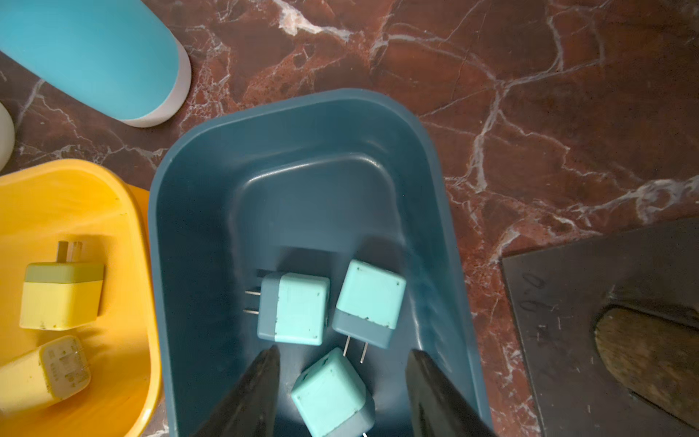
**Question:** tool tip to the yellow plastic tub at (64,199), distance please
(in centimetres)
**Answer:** 23.2 centimetres

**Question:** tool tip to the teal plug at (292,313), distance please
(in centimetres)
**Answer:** 7.9 centimetres

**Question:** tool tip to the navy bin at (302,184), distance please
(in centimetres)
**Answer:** 13.1 centimetres

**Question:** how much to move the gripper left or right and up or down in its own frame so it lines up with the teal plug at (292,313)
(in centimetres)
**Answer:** 3.4 centimetres to the left; 3.9 centimetres down

